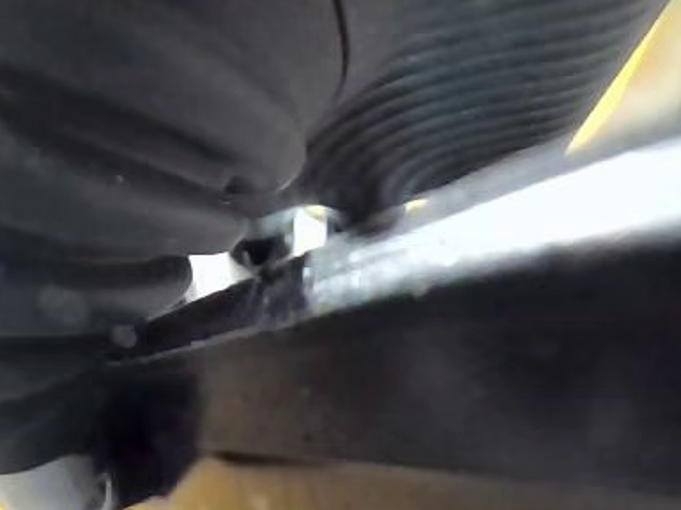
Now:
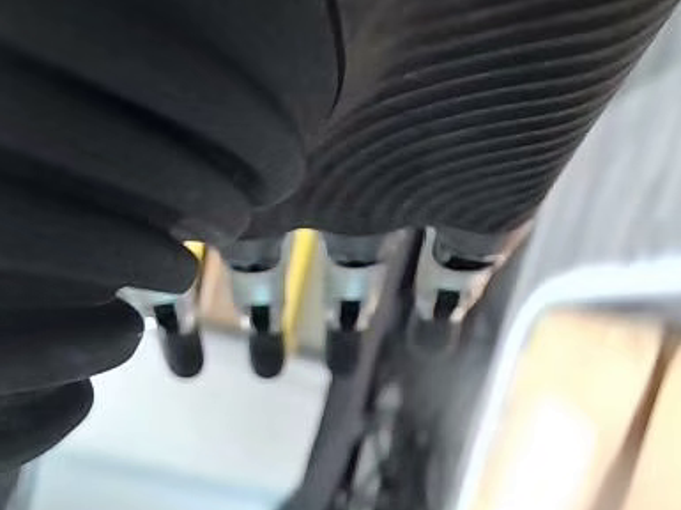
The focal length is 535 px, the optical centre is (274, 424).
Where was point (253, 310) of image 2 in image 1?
moved
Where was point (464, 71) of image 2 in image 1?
on the gripper
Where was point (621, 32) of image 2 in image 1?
on the gripper
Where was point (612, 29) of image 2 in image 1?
on the gripper
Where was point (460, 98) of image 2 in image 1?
on the gripper
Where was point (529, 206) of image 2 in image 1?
on the gripper
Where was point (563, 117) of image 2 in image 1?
on the gripper
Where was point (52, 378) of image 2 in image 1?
on the gripper
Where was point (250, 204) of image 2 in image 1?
on the gripper
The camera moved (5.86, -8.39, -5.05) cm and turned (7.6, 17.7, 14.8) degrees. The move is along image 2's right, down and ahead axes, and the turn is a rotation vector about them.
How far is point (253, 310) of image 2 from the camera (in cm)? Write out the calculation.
Same point in image 1: it moved, so can't triangulate
Depth by eye ≈ 16.9 cm
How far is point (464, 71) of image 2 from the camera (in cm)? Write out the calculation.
Same point in image 1: it moves with the camera, so can't triangulate
Depth by eye ≈ 7.2 cm
